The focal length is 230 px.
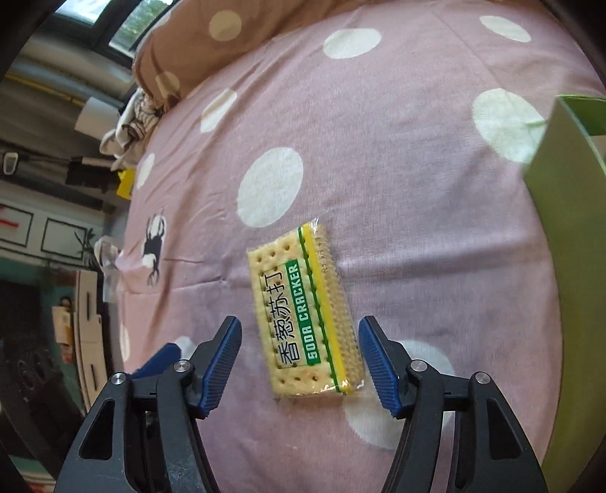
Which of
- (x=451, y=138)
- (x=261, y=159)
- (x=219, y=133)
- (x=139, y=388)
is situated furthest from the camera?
(x=219, y=133)

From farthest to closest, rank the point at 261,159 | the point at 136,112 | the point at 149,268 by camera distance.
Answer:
the point at 136,112 → the point at 149,268 → the point at 261,159

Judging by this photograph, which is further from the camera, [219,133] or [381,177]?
[219,133]

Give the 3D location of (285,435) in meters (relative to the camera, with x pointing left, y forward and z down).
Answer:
(0.011, 0.135, 0.128)

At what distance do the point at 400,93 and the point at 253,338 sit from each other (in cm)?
22.2

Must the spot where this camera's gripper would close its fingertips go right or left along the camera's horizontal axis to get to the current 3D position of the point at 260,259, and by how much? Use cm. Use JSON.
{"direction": "left", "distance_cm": 2.6}

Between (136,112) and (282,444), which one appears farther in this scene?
(136,112)

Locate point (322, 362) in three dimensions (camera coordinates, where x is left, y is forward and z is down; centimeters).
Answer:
(-1.1, 11.5, 5.4)

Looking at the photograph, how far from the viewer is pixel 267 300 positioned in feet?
0.447

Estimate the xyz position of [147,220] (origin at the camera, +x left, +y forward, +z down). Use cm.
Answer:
(22.9, 29.2, -5.8)

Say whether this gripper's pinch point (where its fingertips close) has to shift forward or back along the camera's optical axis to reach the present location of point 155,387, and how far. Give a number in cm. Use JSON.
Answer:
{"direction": "back", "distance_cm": 6.8}

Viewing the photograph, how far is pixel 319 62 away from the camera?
18.3 centimetres

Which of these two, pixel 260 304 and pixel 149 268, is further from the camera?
pixel 149 268

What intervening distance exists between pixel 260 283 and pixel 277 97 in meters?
0.193

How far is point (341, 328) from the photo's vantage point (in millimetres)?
117

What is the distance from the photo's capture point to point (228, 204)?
0.675 feet

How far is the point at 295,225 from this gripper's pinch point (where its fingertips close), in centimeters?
7.0

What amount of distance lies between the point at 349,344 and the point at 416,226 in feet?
0.247

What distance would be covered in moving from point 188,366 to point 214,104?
33.1cm

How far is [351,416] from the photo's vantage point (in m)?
0.118

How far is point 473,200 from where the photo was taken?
105 mm

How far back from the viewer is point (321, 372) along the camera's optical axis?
0.114 metres

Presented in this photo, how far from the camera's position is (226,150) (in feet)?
0.729

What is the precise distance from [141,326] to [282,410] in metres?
0.236

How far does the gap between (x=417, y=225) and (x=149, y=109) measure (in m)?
0.622

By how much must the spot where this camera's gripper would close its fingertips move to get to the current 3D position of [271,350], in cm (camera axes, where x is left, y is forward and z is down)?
(1.9, 0.0, 1.7)

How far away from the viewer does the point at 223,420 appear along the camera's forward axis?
165 millimetres
